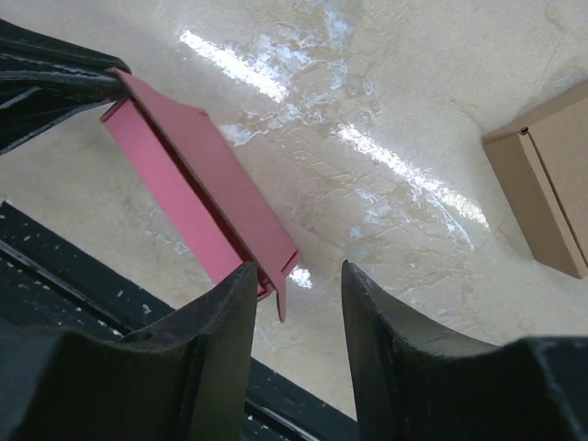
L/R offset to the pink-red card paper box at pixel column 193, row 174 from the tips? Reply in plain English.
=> 54 millimetres to the left.
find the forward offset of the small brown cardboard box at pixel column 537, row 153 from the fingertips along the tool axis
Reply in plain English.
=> Approximately 76 millimetres.
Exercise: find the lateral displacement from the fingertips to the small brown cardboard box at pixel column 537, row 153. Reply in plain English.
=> Should be 132 millimetres to the right.
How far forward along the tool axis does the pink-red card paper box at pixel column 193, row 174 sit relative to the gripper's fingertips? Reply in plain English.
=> 57 millimetres or so.
